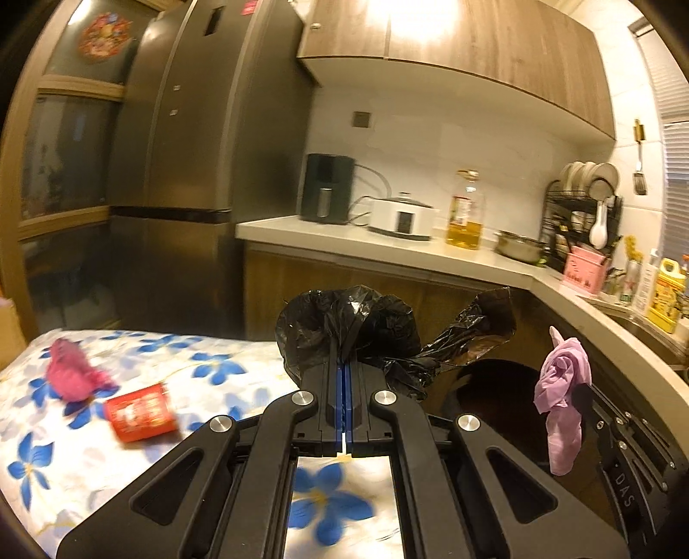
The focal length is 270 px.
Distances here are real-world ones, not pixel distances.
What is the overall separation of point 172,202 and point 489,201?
138.2cm

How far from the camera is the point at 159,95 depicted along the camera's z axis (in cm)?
61.9

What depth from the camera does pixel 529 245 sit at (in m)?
0.948

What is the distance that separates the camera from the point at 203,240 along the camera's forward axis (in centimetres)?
74.1

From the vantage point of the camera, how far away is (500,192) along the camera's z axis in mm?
1135

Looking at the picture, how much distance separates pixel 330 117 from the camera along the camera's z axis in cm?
118.9

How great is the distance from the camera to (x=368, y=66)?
85.7cm

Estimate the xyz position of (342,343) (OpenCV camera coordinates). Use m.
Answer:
(0.000, 0.025, 0.105)

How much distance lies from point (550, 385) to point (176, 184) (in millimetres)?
969

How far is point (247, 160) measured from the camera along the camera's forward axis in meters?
0.792

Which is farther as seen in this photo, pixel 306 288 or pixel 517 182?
pixel 517 182

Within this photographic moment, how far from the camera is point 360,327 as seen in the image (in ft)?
0.354

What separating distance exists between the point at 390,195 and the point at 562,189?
0.886 metres

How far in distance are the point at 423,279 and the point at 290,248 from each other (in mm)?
426

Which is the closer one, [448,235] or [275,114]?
[275,114]

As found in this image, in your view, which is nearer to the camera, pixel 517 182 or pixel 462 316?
pixel 462 316

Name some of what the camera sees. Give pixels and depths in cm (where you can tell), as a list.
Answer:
- red can (142, 413): 19.2 cm
- steel fridge (193, 171): 68.0 cm
- crumpled black plastic bag (366, 326): 11.5 cm
- flowered tablecloth (215, 379): 35.1 cm
- pink crumpled bag (71, 369)
- lilac bag (562, 382)

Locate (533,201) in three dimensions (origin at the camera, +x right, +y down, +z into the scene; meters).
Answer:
(1.013, -0.423, 1.100)
